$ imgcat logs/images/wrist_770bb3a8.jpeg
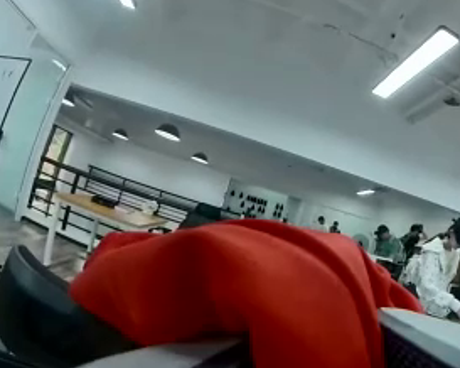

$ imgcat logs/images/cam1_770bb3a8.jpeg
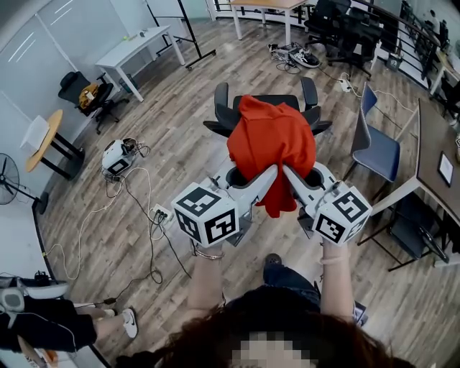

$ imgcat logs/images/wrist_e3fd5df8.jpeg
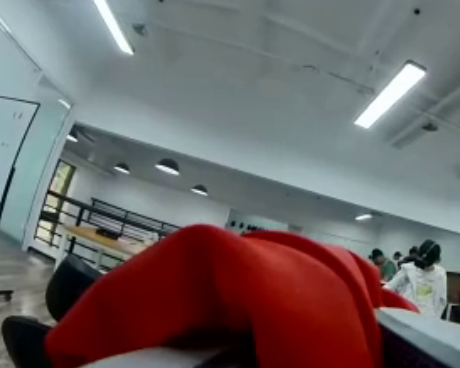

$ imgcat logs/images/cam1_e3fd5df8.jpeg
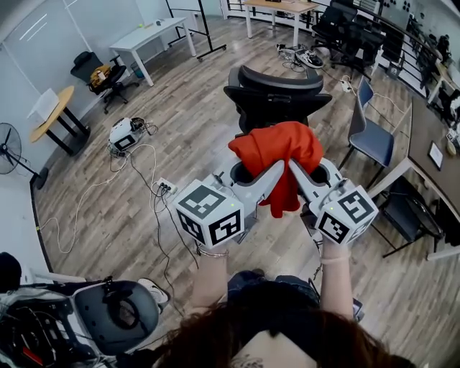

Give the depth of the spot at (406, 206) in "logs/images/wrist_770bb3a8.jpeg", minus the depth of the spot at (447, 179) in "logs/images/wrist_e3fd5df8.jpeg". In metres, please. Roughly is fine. 0.8 metres
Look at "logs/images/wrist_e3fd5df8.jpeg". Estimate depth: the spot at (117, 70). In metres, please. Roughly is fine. ~4.7 metres
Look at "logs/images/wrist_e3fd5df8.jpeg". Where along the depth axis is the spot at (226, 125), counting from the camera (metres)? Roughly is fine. ~4.3 metres
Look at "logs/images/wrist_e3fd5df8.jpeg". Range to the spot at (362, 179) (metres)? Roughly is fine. ~3.9 metres
